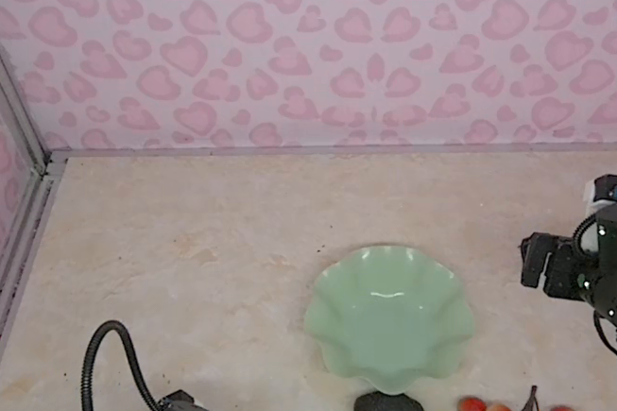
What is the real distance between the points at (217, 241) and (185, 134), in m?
0.240
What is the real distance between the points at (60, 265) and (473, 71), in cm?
72.1
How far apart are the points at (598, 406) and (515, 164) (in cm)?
44.2
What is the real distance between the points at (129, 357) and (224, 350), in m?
0.241
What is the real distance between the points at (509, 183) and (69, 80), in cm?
74.7
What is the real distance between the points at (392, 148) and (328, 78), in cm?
18.4
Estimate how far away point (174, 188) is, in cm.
120.8
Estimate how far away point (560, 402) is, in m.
0.933
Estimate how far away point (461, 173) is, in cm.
120.5
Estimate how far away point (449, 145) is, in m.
1.265
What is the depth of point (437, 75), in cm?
115.4
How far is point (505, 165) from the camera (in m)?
1.217
